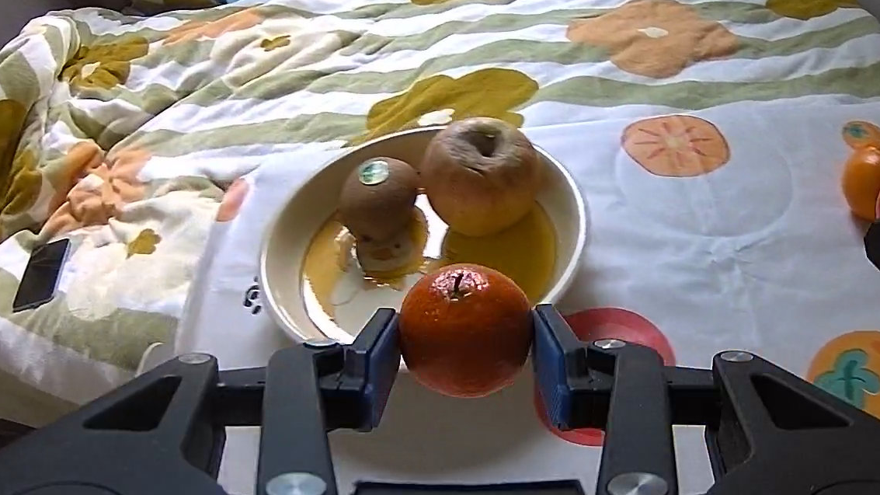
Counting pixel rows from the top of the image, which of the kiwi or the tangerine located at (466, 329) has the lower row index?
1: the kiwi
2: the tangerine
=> 1
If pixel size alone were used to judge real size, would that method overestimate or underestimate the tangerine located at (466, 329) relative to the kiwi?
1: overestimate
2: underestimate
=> 1
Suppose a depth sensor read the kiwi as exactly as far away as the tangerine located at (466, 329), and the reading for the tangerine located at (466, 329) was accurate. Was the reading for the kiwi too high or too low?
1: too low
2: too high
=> 1
